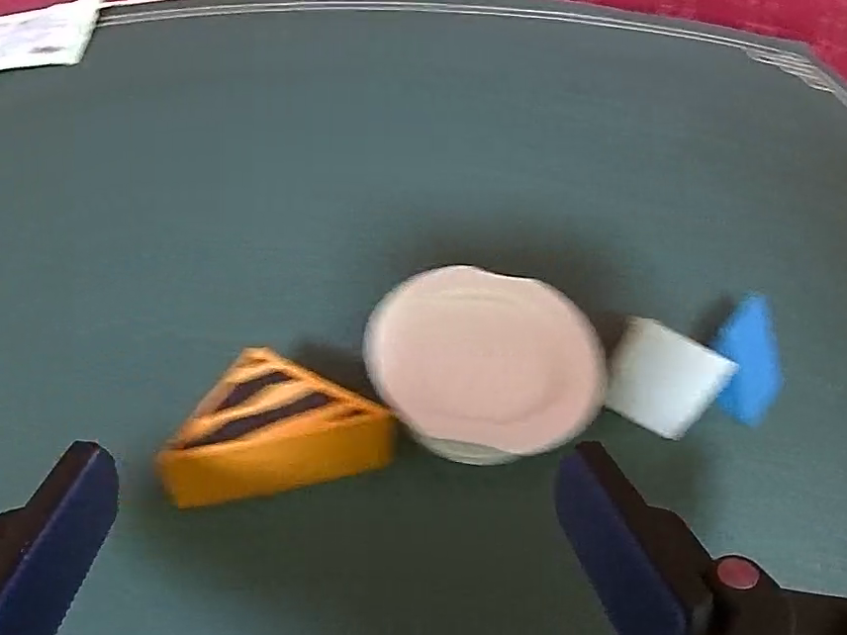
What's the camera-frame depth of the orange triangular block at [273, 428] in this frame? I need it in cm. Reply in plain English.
The camera is separated from the orange triangular block at [273, 428] by 14.1 cm.
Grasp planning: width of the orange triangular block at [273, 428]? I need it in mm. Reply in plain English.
The orange triangular block at [273, 428] has a width of 48 mm.
